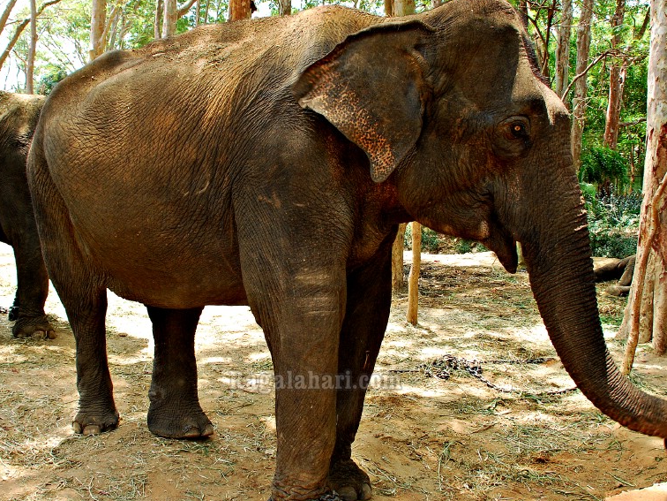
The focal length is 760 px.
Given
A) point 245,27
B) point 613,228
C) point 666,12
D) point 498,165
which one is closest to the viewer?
point 498,165

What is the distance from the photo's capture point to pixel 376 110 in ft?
11.1

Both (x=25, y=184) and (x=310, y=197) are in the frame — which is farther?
(x=25, y=184)

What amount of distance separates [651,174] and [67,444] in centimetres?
566

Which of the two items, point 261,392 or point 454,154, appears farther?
point 261,392

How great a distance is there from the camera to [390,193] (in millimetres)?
3619

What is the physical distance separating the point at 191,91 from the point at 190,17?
3327 cm

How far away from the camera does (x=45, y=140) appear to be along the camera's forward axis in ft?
15.4

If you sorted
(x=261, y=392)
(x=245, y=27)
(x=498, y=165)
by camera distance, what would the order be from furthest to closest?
1. (x=261, y=392)
2. (x=245, y=27)
3. (x=498, y=165)

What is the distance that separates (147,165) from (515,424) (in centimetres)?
328

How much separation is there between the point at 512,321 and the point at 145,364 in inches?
172

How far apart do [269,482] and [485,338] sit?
4297mm

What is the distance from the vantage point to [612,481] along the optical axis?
15.3ft

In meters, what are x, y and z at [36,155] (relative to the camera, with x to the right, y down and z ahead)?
(-1.95, -0.62, 4.91)

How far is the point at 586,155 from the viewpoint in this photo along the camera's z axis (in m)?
19.0

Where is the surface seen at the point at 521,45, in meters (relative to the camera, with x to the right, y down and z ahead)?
(0.86, -0.93, 3.48)

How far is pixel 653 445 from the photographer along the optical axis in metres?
5.10

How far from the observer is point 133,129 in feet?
13.6

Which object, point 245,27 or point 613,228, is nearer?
point 245,27

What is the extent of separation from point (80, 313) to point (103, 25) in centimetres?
1022

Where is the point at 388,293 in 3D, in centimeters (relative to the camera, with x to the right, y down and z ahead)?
(31, 24, 426)

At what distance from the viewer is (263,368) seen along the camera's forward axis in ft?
22.6

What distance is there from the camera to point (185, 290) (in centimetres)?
418
